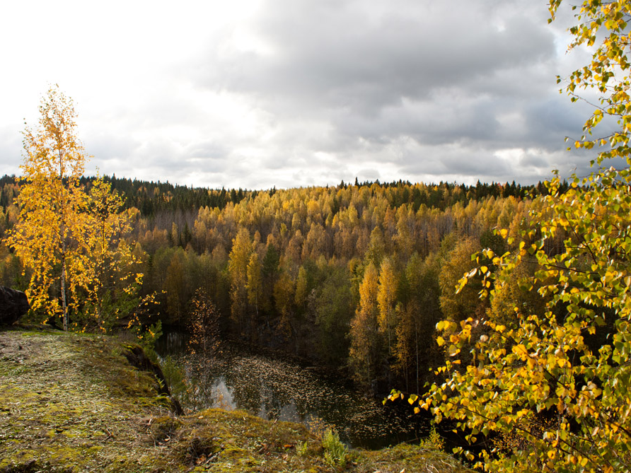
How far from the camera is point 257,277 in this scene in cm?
4878

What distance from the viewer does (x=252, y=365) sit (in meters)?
36.6

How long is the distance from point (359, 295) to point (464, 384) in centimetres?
3534

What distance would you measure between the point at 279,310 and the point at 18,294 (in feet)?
125

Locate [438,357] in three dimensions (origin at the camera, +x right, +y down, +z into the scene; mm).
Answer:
(10466, 10307, 30283)

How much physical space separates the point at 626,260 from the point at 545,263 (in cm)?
101

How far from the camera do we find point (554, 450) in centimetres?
343

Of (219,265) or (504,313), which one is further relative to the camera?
(219,265)

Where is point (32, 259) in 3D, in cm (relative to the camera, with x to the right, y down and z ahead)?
(-920, 74, 1187)

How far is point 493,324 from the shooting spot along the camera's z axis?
4408 mm

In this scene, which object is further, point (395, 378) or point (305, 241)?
point (305, 241)

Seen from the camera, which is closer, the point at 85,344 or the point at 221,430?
the point at 221,430

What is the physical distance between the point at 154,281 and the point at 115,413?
54.6 metres

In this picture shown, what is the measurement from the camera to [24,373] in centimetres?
817

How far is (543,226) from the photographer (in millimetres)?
4132

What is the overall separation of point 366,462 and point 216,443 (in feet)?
8.56

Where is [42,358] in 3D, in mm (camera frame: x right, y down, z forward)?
(-6835, 3067, 9131)

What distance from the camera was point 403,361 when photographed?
3002 centimetres

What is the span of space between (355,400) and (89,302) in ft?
72.0

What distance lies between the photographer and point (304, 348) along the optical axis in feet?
139

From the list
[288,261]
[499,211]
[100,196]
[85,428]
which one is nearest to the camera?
[85,428]

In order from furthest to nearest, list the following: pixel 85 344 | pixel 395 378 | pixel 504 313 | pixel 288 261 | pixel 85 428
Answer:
pixel 288 261
pixel 395 378
pixel 504 313
pixel 85 344
pixel 85 428

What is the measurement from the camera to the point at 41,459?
4.89m
